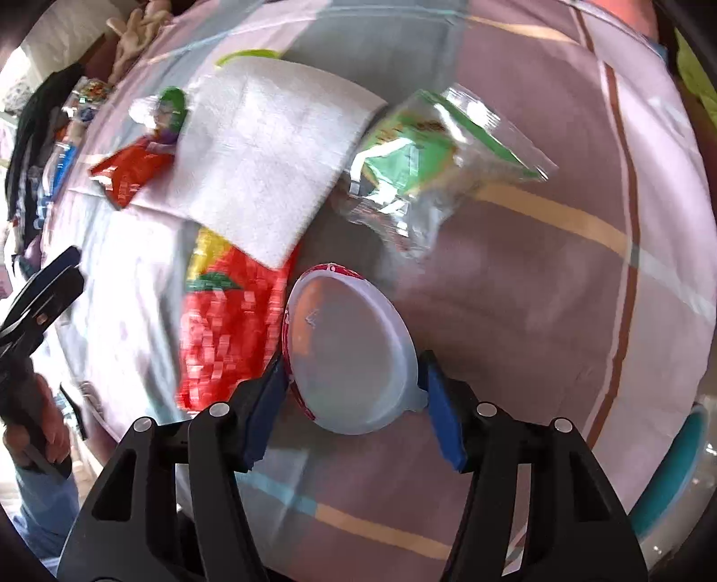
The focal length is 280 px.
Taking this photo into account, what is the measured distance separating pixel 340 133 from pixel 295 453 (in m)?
0.18

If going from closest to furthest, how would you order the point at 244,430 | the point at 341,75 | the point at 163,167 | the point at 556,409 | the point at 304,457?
the point at 244,430 → the point at 556,409 → the point at 304,457 → the point at 341,75 → the point at 163,167

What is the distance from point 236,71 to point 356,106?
0.10 metres

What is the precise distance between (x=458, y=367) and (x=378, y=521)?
10.4 cm

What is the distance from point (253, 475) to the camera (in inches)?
5.44

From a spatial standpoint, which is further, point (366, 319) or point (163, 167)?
point (163, 167)

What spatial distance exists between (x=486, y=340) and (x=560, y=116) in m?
0.16

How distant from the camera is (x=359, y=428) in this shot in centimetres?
10.0

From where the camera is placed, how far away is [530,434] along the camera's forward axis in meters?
0.06

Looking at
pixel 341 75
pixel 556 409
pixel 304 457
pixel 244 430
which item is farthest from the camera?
pixel 341 75

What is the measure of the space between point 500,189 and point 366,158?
0.242ft

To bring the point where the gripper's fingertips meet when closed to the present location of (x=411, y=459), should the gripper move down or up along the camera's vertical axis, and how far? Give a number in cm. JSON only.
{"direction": "down", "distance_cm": 5.1}

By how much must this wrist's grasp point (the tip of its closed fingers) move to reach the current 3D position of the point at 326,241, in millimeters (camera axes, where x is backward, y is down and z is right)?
(-14, -61, -16)

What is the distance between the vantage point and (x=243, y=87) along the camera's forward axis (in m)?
0.14

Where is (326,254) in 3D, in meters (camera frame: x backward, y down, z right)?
(-0.143, -0.018, -0.014)

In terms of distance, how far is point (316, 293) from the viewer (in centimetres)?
11.3

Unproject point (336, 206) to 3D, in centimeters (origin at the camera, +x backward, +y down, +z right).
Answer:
(-14.2, -4.4, -1.0)

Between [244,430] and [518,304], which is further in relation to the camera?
[518,304]

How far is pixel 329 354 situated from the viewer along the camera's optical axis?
10.8cm

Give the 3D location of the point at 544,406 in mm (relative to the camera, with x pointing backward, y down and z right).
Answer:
(-107, 60, 97)

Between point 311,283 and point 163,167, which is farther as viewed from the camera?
point 163,167

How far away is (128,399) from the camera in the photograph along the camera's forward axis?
169 millimetres

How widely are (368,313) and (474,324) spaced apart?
5.4 cm

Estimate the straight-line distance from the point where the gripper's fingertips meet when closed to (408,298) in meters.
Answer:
0.04

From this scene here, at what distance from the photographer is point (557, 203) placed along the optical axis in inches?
4.62

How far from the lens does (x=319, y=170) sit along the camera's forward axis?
13.5 centimetres

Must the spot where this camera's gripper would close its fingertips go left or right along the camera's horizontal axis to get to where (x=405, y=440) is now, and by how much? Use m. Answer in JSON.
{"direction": "right", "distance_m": 0.024}
